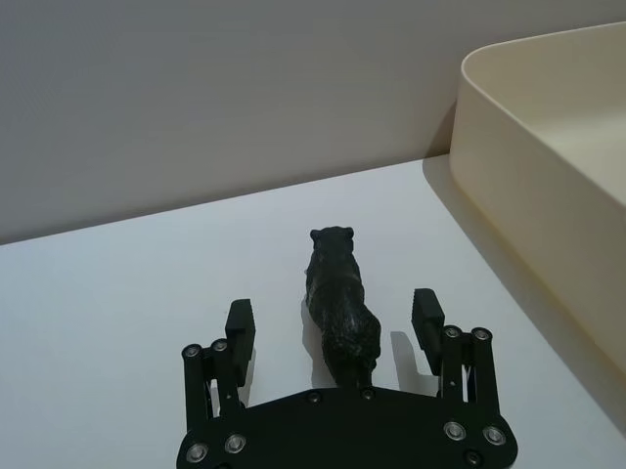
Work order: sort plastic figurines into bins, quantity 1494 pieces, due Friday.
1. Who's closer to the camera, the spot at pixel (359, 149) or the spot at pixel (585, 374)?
The spot at pixel (585, 374).
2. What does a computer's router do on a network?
Forwards data between networks
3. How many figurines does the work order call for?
The work order calls for 1494 pieces.
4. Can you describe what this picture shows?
A dark toy animal stands on a white surface between the open fingers of a black gripper, with part of a cream-coloured container on the right.
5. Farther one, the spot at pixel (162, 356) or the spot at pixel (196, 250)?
The spot at pixel (196, 250).
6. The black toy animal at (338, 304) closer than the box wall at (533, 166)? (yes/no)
Yes.
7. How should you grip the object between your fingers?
Gently, by the sides of its body
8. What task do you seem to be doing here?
Picking up a toy animal
